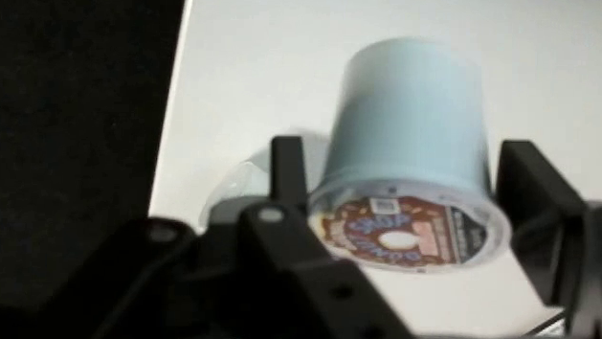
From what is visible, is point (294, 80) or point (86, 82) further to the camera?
point (86, 82)

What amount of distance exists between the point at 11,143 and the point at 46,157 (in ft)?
0.26

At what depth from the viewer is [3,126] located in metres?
1.44

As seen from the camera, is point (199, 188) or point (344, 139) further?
point (199, 188)

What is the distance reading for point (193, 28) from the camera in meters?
0.28

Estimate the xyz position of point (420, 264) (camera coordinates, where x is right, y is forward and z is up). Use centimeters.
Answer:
(2.8, 16.9, -2.2)

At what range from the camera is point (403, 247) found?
0.17 meters

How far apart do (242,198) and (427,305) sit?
0.14 metres

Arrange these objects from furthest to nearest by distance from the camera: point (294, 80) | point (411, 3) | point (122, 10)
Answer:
point (122, 10) > point (294, 80) > point (411, 3)

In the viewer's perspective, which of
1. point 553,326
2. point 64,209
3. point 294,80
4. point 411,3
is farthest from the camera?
point 64,209

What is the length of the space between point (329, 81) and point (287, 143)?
141mm

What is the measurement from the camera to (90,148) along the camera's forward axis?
147.7 centimetres

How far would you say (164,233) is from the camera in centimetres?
11.7

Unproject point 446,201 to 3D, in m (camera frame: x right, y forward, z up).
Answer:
(0.031, 0.151, -0.007)

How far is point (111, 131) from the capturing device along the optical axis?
144.5 cm

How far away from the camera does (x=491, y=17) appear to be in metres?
0.27

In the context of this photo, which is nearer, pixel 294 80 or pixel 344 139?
pixel 344 139

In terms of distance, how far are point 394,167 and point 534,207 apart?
1.15 inches

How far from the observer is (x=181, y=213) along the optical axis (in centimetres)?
34.9

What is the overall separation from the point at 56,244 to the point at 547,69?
5.107 feet

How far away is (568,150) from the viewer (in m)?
0.32

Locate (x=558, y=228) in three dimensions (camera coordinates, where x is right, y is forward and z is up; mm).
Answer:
(49, 137, -11)

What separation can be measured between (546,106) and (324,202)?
0.586 ft
